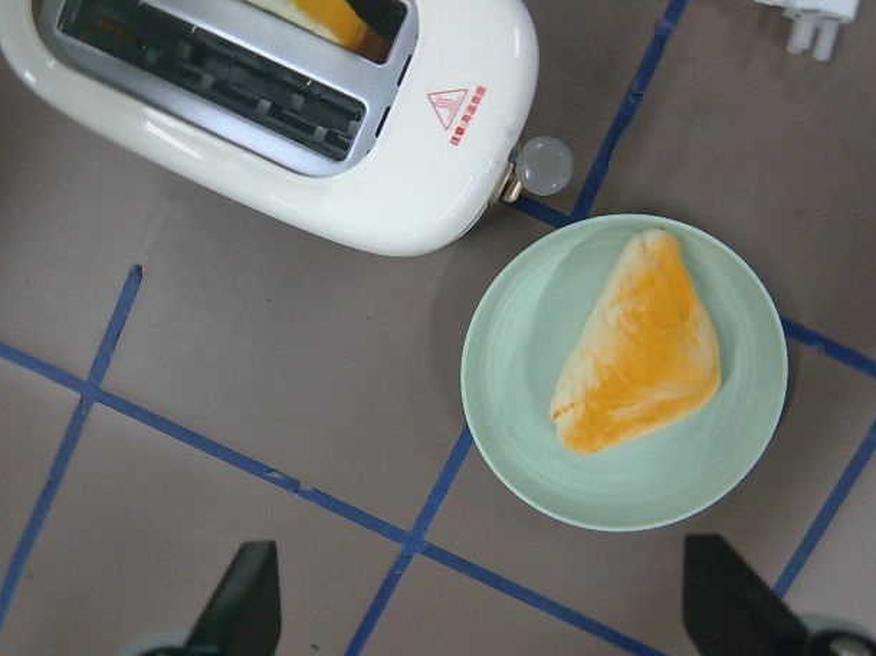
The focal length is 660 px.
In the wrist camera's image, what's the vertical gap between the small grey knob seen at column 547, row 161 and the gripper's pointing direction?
11.0 cm up
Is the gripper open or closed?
It is open.
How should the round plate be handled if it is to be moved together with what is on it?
It should be kept level and moved slowly so that nothing slides off.
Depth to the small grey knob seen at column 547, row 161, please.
27.9 cm
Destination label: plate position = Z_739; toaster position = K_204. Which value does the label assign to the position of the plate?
The label assigns the value Z_739 to the position of the plate.
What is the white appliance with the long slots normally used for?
Toasting slices of bread.
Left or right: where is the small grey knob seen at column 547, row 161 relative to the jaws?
right
